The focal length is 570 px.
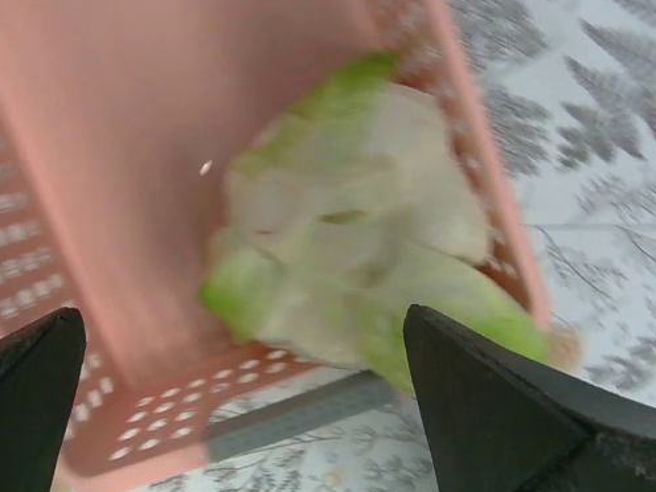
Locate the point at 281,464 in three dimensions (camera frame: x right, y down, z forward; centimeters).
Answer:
(-2.7, 12.4, 32.0)

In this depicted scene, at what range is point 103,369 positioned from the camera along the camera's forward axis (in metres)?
0.29

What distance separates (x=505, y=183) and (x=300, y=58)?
12.2 centimetres

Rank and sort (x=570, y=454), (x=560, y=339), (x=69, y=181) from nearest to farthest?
(x=570, y=454), (x=69, y=181), (x=560, y=339)

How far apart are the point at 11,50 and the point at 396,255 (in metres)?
0.22

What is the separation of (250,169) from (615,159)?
0.18 meters

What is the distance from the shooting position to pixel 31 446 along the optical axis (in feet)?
0.35

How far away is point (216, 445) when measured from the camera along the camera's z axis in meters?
0.23

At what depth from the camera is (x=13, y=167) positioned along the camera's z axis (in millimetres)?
269

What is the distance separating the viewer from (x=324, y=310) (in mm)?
222

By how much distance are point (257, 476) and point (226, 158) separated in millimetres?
180

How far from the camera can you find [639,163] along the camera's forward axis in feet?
0.99

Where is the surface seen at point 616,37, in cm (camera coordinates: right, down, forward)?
(13.5, -9.8, 29.1)

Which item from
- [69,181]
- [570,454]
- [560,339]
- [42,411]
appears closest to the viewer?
[570,454]

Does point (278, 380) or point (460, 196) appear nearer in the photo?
point (460, 196)

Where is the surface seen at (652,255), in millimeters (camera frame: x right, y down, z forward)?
(160, 5, 310)

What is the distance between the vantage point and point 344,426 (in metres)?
0.32

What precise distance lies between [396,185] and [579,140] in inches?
5.38

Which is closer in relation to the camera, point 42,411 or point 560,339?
point 42,411

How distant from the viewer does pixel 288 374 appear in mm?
243

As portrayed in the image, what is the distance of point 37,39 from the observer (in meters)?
0.27

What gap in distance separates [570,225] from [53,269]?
26.1 cm
